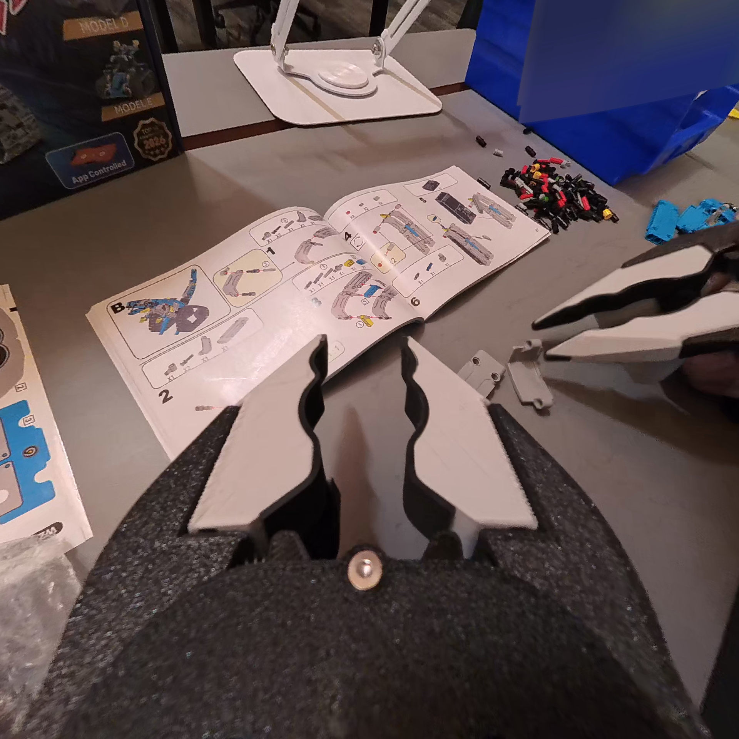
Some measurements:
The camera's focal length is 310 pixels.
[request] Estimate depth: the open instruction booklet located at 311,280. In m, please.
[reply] 0.206 m
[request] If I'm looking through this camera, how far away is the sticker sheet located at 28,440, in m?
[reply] 0.154 m
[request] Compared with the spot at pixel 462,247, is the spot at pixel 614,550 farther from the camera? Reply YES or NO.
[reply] NO
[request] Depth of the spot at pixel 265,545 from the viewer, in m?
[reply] 0.066 m
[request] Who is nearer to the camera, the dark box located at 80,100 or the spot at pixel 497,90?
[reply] the dark box located at 80,100
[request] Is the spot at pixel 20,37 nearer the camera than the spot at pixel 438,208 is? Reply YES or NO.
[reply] YES
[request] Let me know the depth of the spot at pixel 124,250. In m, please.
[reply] 0.216 m
